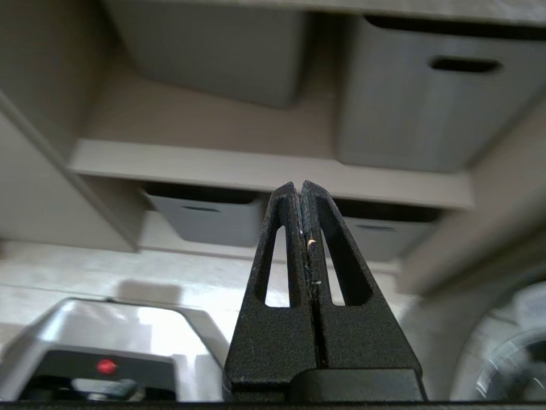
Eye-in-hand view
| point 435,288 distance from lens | 91.2 cm |
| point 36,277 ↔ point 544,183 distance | 117.6 cm |
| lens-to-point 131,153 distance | 67.2 cm |
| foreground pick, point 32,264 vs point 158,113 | point 158,113 |
